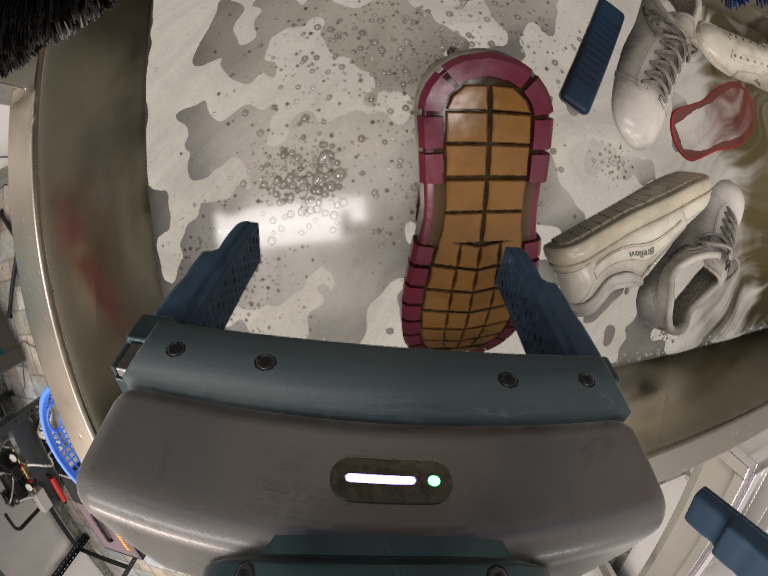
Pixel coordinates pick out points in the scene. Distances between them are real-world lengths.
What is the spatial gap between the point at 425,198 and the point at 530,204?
0.270ft

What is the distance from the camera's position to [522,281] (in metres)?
0.139

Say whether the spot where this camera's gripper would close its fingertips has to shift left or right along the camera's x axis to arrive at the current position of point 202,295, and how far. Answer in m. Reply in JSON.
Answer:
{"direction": "left", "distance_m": 0.056}

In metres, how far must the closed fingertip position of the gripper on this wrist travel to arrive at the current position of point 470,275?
0.153

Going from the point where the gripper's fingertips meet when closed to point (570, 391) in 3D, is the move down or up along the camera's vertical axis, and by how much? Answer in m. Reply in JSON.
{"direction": "down", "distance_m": 0.039}

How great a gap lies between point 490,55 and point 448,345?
0.265 m

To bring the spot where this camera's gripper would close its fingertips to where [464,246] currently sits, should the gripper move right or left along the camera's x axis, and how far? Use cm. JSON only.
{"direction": "right", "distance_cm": 6.4}

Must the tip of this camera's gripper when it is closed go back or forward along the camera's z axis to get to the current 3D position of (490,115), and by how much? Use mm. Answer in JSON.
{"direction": "forward", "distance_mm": 55}

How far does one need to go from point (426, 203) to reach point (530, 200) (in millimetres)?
81

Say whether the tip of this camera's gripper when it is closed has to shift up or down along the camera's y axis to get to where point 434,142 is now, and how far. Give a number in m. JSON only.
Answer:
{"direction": "up", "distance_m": 0.079}

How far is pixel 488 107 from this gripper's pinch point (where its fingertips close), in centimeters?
13.4

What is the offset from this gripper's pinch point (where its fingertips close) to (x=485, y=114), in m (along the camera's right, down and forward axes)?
(0.067, -0.096, 0.051)

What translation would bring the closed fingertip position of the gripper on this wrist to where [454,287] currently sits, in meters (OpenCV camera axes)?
(0.060, 0.016, 0.143)

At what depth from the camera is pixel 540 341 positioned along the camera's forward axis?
11.8cm

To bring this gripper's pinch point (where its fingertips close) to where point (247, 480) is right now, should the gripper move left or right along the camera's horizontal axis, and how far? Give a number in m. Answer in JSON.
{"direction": "left", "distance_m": 0.020}

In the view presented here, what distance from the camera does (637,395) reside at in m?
0.320

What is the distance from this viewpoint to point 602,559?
0.050m

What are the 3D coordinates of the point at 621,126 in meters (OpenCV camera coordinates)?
(0.265, -0.180, 0.323)

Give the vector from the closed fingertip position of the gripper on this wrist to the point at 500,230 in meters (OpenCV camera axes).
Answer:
(0.091, -0.028, 0.108)

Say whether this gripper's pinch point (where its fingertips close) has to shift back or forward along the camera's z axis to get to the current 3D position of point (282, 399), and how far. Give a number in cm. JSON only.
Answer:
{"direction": "back", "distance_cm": 10.0}
